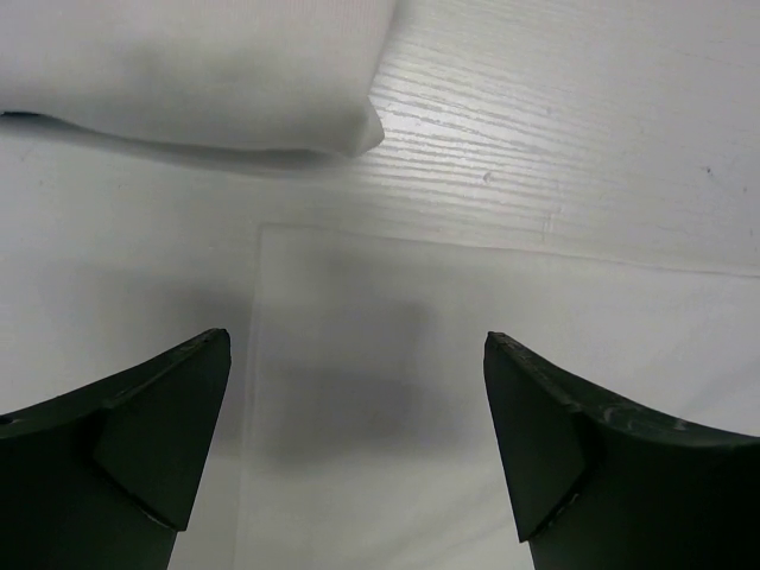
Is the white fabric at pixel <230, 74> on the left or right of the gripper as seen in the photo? left
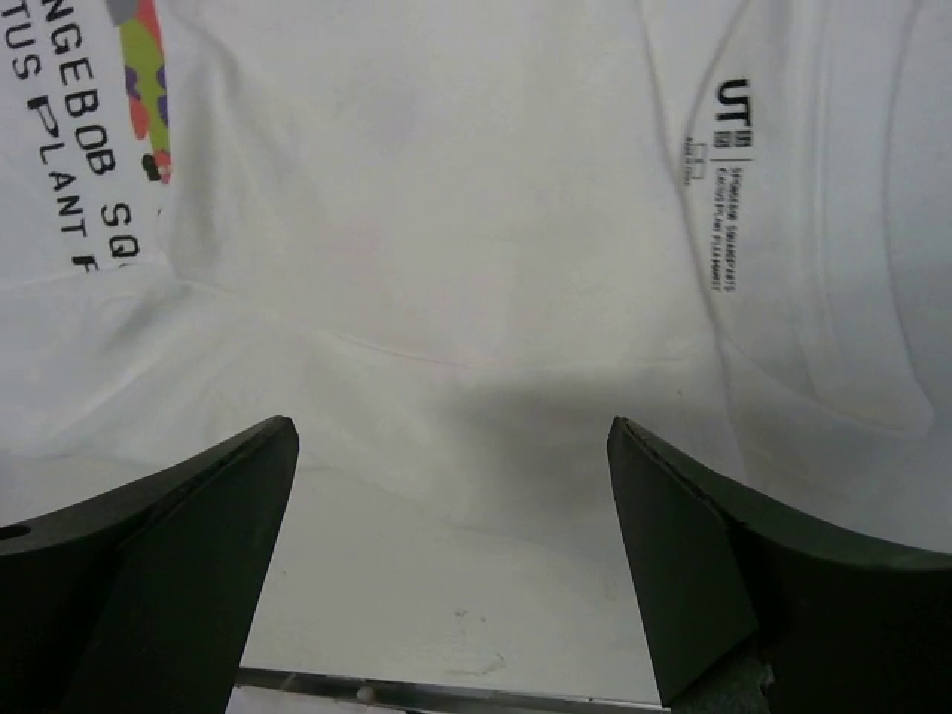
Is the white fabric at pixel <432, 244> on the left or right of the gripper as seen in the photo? left
